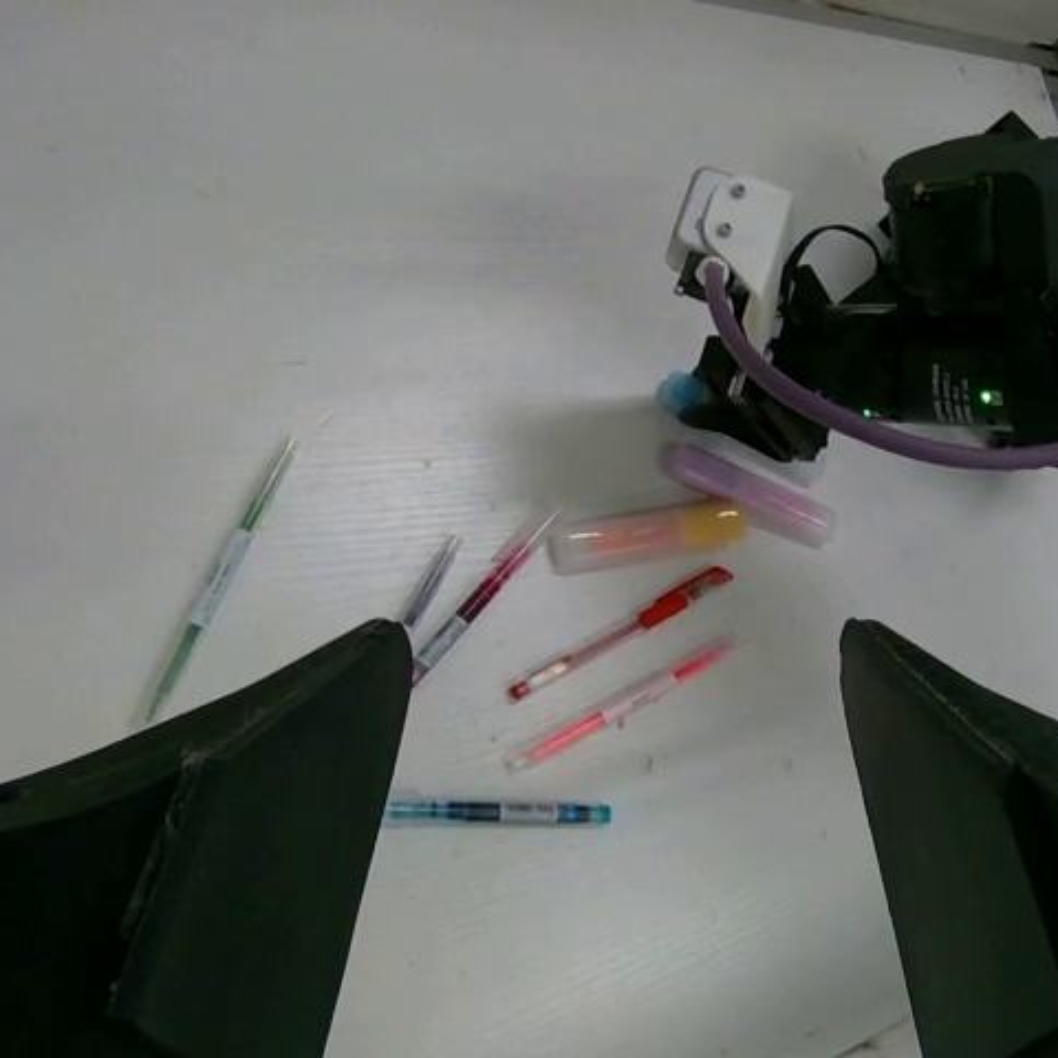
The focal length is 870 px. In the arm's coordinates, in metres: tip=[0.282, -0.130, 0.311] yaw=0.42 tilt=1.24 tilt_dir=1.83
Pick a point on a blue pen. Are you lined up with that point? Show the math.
Blue pen: pixel (514, 814)
Where the gripper would land if lowered vertically: (376, 751)
Gap right in the picture ≈ 0.068 m
Gap up in the picture ≈ -0.029 m
Picture right, in the arm's axes = (cos(yaw), sin(yaw)) = (cos(0.42), sin(0.42)) = (0.913, 0.408)
Picture up, in the arm's axes = (-sin(yaw), cos(yaw)) = (-0.408, 0.913)
Move = gap right * picture right + gap up * picture up = 0.068 * (0.913, 0.408) + (-0.029) * (-0.408, 0.913) = (0.074, 0.001) m
Target = tip + move = (0.282, -0.130) + (0.074, 0.001) = (0.356, -0.129) m
Length of the move = sqrt(0.074^2 + 0.001^2) = 0.074 m
Lined up (within 0.02 m)? 0.074 >= 0.02, so no
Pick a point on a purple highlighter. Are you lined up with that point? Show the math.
Purple highlighter: pixel (770, 505)
Where the gripper would land if lowered vertically: (376, 751)
Gap right in the picture ≈ 0.219 m
Gap up in the picture ≈ 0.152 m
Picture right, in the arm's axes = (cos(yaw), sin(yaw)) = (cos(0.42), sin(0.42)) = (0.913, 0.408)
Picture up, in the arm's axes = (-sin(yaw), cos(yaw)) = (-0.408, 0.913)
Move = gap right * picture right + gap up * picture up = 0.219 * (0.913, 0.408) + 0.152 * (-0.408, 0.913) = (0.138, 0.228) m
Target = tip + move = (0.282, -0.130) + (0.138, 0.228) = (0.420, 0.098) m
Length of the move = sqrt(0.138^2 + 0.228^2) = 0.267 m
Lined up (within 0.02 m)? 0.267 >= 0.02, so no
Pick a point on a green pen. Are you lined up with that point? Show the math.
Green pen: pixel (241, 538)
Where the gripper would land if lowered vertically: (376, 751)
Gap right in the picture ≈ -0.071 m
Gap up in the picture ≈ 0.095 m
Picture right, in the arm's axes = (cos(yaw), sin(yaw)) = (cos(0.42), sin(0.42)) = (0.913, 0.408)
Picture up, in the arm's axes = (-sin(yaw), cos(yaw)) = (-0.408, 0.913)
Move = gap right * picture right + gap up * picture up = -0.071 * (0.913, 0.408) + 0.095 * (-0.408, 0.913) = (-0.104, 0.058) m
Target = tip + move = (0.282, -0.130) + (-0.104, 0.058) = (0.178, -0.072) m
Length of the move = sqrt((-0.104)^2 + 0.058^2) = 0.119 m
Lined up (within 0.02 m)? 0.119 >= 0.02, so no
